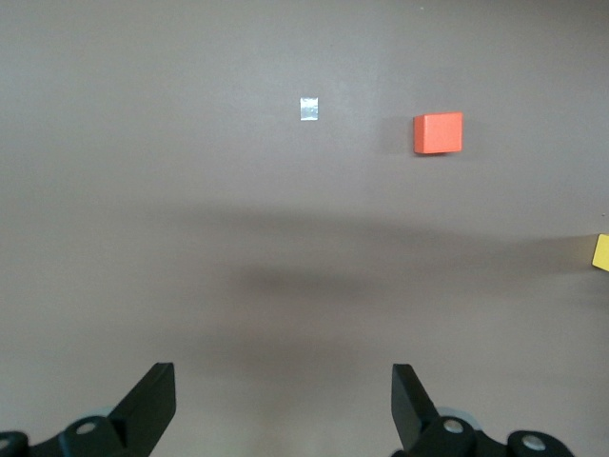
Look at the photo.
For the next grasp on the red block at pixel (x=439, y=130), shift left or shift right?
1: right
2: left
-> 1
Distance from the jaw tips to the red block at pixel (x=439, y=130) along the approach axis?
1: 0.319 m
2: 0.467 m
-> 1
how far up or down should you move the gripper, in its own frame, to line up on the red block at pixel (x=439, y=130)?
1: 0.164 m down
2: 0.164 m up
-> 2
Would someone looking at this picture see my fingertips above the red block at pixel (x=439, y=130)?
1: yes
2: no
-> 2
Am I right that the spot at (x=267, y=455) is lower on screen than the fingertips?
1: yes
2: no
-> 1
